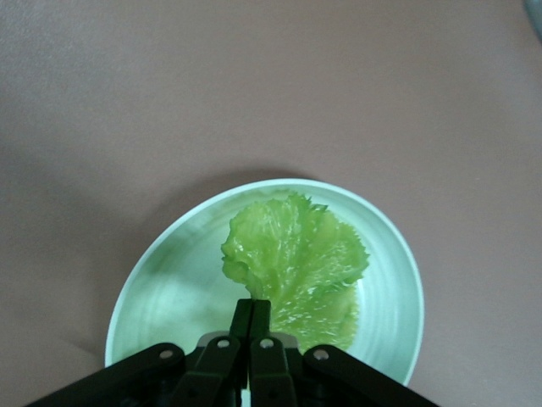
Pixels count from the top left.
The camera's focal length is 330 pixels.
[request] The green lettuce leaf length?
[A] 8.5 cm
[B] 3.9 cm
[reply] [A]
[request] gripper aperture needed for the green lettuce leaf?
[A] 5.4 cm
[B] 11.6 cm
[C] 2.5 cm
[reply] [A]
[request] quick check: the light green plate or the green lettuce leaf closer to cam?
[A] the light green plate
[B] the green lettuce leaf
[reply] [B]
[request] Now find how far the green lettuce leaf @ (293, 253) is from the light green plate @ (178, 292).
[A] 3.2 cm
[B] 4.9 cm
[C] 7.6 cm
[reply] [C]
